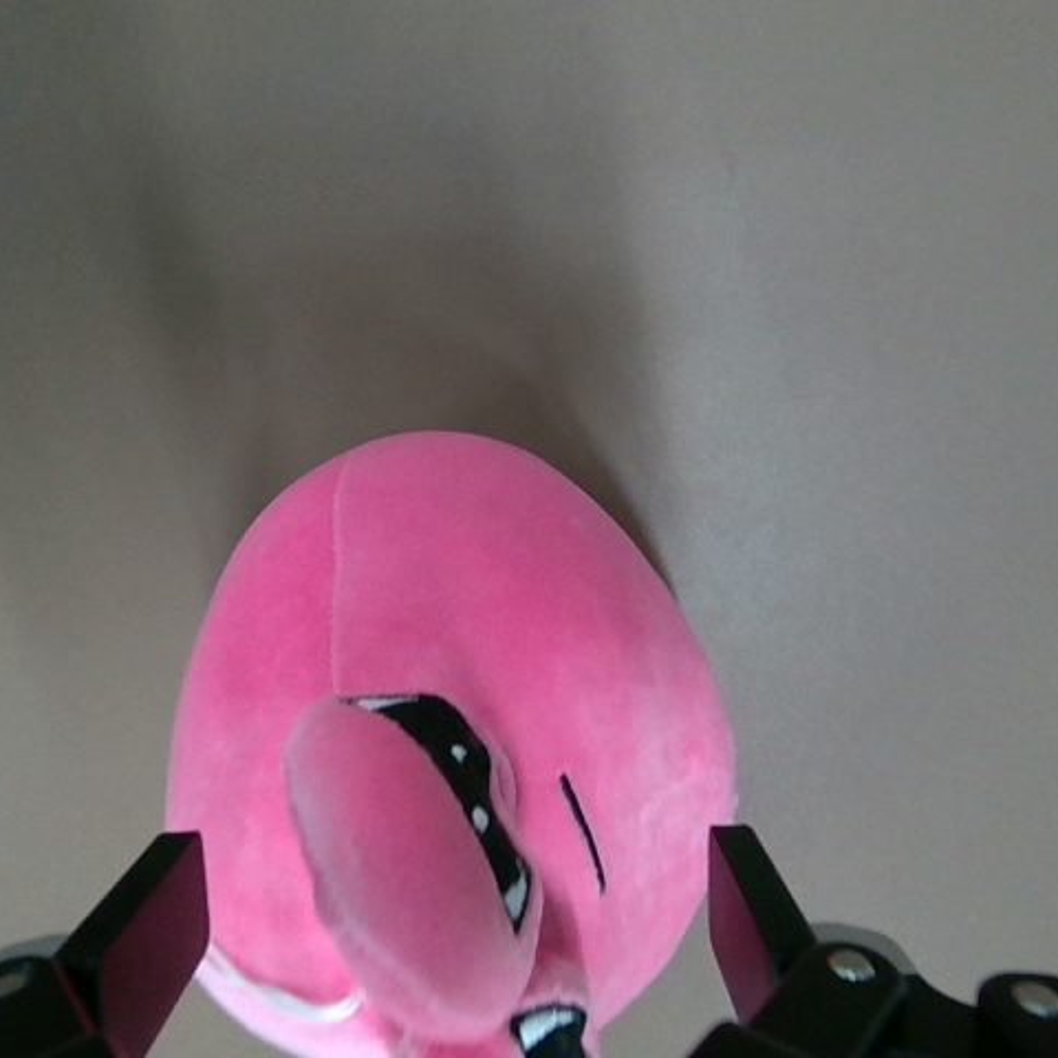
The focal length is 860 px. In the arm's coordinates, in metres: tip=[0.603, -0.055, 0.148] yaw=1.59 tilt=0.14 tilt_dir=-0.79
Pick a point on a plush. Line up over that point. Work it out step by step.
Plush: at (452, 748)
Spot straight below the gripper: (458, 842)
Gap right in the picture: about -0.002 m
Gap up in the picture: about 0.014 m
Picture right, in the arm's axes = (cos(yaw), sin(yaw)) = (cos(1.59), sin(1.59)) = (-0.019, 1.000)
Picture up, in the arm's axes = (-sin(yaw), cos(yaw)) = (-1.000, -0.019)
Move = gap right * picture right + gap up * picture up = -0.002 * (-0.019, 1.000) + 0.014 * (-1.000, -0.019) = (-0.014, -0.002) m
Target = tip + move = (0.603, -0.055) + (-0.014, -0.002) = (0.589, -0.057) m
Length of the move = sqrt((-0.014)^2 + (-0.002)^2) = 0.014 m
Lined up before moving (within 0.02 m)? 0.014 < 0.02, so yes
